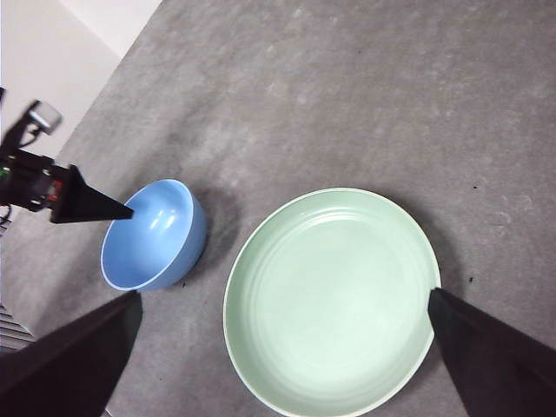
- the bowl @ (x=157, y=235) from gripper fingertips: 41 centimeters
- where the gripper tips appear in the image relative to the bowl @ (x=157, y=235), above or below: Below
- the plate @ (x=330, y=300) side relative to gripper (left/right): Right
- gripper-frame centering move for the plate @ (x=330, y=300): Right by 4 centimeters and down by 13 centimeters
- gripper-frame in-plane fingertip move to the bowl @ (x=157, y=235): Left by 16 centimeters and down by 14 centimeters
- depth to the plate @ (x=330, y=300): 35 centimeters
